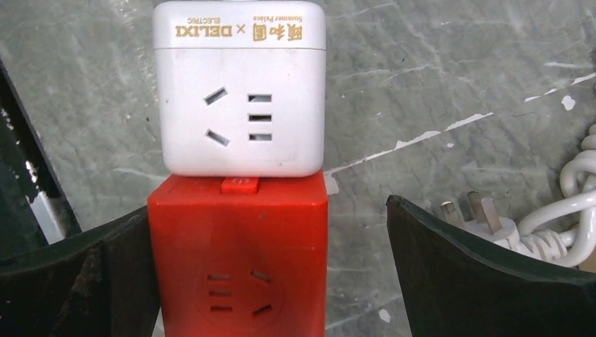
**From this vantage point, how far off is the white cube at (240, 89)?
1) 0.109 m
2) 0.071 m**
1

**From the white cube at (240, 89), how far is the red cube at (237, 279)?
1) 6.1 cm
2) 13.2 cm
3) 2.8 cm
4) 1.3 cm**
1

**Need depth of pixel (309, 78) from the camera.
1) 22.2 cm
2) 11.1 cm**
2

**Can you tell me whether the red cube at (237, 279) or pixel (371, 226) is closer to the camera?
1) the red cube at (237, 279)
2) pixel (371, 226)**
1

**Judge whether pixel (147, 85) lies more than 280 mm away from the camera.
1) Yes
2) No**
2

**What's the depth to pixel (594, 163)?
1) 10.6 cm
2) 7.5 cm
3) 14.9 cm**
3

